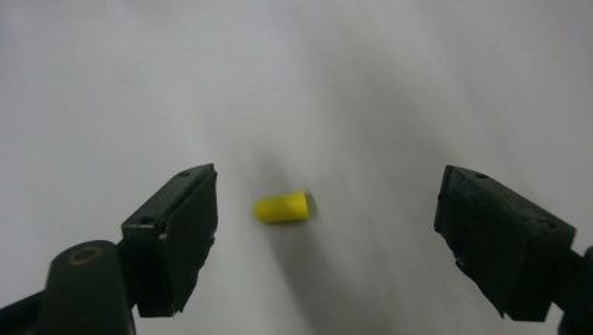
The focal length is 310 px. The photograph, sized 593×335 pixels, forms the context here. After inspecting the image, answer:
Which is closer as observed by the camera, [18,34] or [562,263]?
[562,263]

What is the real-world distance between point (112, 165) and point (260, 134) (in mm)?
73

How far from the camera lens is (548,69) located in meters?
0.150

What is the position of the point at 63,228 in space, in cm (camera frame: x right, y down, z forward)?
(-11.0, 2.9, 14.2)

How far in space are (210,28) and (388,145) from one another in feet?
0.355

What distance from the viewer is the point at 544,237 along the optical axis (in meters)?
0.062

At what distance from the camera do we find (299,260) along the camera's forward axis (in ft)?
0.455

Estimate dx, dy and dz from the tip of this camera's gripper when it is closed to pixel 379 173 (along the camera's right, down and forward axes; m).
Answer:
(0.031, -0.003, 0.031)

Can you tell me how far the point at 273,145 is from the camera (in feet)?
0.481

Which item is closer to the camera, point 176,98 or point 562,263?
point 562,263

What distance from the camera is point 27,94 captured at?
6.01 inches

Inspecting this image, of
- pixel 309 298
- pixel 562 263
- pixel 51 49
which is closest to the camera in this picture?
pixel 562 263

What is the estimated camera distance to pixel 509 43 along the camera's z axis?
15.2 cm

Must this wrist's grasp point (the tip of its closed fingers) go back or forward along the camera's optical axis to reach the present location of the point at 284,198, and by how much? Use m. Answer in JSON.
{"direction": "forward", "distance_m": 0.021}

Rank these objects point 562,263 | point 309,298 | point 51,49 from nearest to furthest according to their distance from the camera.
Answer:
point 562,263
point 309,298
point 51,49

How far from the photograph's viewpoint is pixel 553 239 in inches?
2.43

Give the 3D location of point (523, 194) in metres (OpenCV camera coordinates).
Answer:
(0.106, 0.013, 0.141)

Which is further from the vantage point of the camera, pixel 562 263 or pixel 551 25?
pixel 551 25

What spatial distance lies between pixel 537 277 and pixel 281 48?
13.6 cm

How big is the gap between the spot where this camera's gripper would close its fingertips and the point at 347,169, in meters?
0.036

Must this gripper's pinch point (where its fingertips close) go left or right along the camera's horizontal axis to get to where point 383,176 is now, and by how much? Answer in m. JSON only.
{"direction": "right", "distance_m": 0.033}

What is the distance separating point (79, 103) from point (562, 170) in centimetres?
23.7

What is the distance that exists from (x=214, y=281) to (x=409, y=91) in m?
0.129

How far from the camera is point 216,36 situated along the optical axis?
0.156 m

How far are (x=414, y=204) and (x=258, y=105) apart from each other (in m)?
0.089

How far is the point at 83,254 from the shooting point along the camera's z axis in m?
0.063

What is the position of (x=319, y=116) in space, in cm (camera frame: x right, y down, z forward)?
(1.1, -2.5, 14.8)
